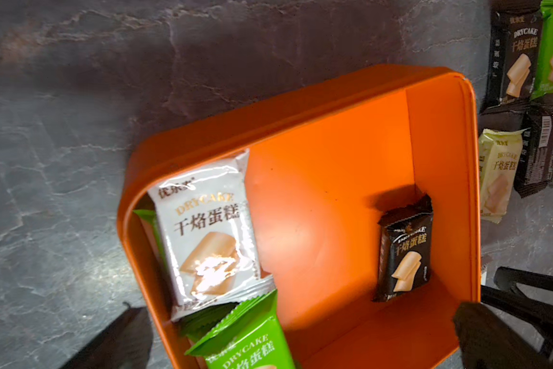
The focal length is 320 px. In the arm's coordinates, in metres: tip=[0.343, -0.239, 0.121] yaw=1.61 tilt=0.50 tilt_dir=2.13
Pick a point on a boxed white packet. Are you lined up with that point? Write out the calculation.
Boxed white packet: at (209, 236)
Going straight down, the gripper lands at: (241, 215)
Error right in the image ≈ -0.015 m
Error up in the image ≈ -0.007 m
Image right, in the arm's axes = (cos(yaw), sin(yaw)) = (cos(1.61), sin(1.61)) = (-0.039, 0.999)
Image up, in the arm's axes = (-sin(yaw), cos(yaw)) = (-0.999, -0.039)
Move = error right * image right + error up * image up = -0.015 * (-0.039, 0.999) + (-0.007) * (-0.999, -0.039) = (0.008, -0.015) m
New position = tip + move = (0.343, -0.239) + (0.008, -0.015) = (0.351, -0.254) m
Distance to move = sqrt(0.008^2 + (-0.015)^2) = 0.017 m
Lined up (within 0.02 m)? 0.017 < 0.02, so yes
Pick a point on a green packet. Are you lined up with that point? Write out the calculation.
Green packet: at (251, 366)
Going straight down, the gripper lands at: (241, 215)
Error right in the image ≈ 0.003 m
Error up in the image ≈ -0.088 m
Image right, in the arm's axes = (cos(yaw), sin(yaw)) = (cos(1.61), sin(1.61)) = (-0.039, 0.999)
Image up, in the arm's axes = (-sin(yaw), cos(yaw)) = (-0.999, -0.039)
Move = error right * image right + error up * image up = 0.003 * (-0.039, 0.999) + (-0.088) * (-0.999, -0.039) = (0.088, 0.006) m
New position = tip + move = (0.343, -0.239) + (0.088, 0.006) = (0.431, -0.233) m
Distance to move = sqrt(0.088^2 + 0.006^2) = 0.088 m
Lined up (within 0.02 m)? 0.088 >= 0.02, so no
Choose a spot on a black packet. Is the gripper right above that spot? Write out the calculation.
Black packet: at (405, 251)
Going straight down, the gripper lands at: (241, 215)
Error right in the image ≈ 0.124 m
Error up in the image ≈ -0.059 m
Image right, in the arm's axes = (cos(yaw), sin(yaw)) = (cos(1.61), sin(1.61)) = (-0.039, 0.999)
Image up, in the arm's axes = (-sin(yaw), cos(yaw)) = (-0.999, -0.039)
Move = error right * image right + error up * image up = 0.124 * (-0.039, 0.999) + (-0.059) * (-0.999, -0.039) = (0.054, 0.126) m
New position = tip + move = (0.343, -0.239) + (0.054, 0.126) = (0.397, -0.113) m
Distance to move = sqrt(0.054^2 + 0.126^2) = 0.137 m
Lined up (within 0.02 m)? 0.137 >= 0.02, so no
